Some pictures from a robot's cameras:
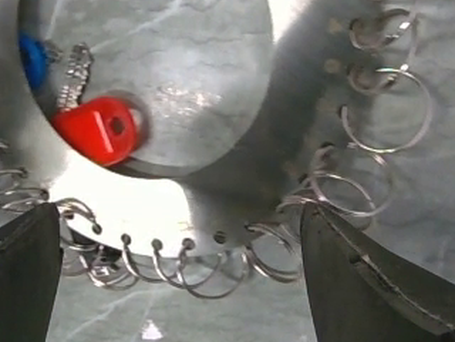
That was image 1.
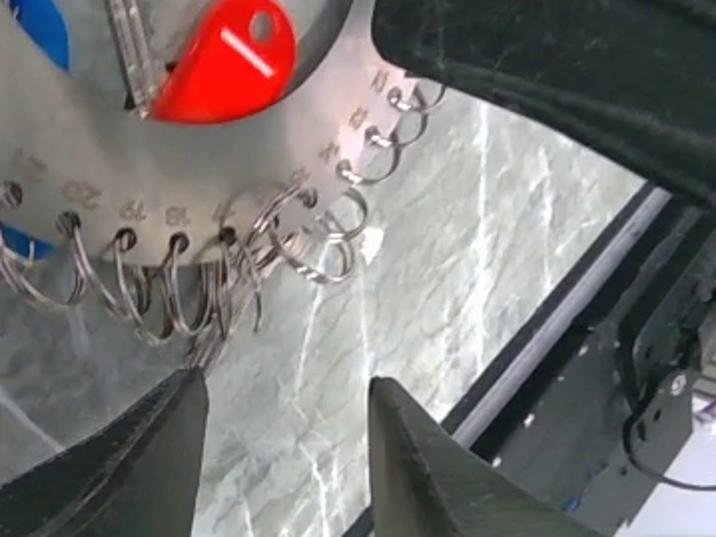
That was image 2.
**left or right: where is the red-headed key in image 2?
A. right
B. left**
B. left

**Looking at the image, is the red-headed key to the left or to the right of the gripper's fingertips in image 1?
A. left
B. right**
A. left

